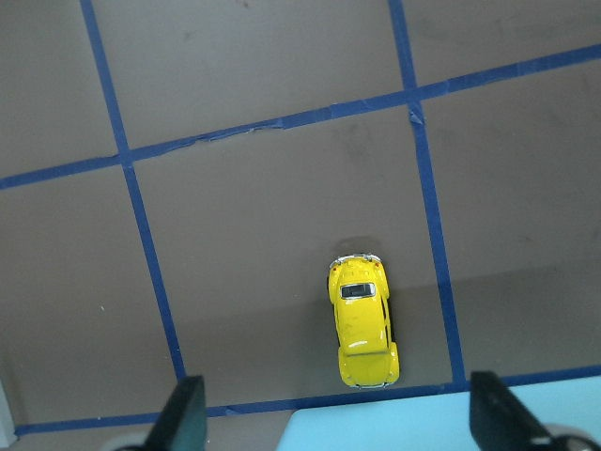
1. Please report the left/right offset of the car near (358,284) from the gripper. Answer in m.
right by 0.029 metres
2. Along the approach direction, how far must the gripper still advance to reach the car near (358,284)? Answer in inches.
about 6.6 inches
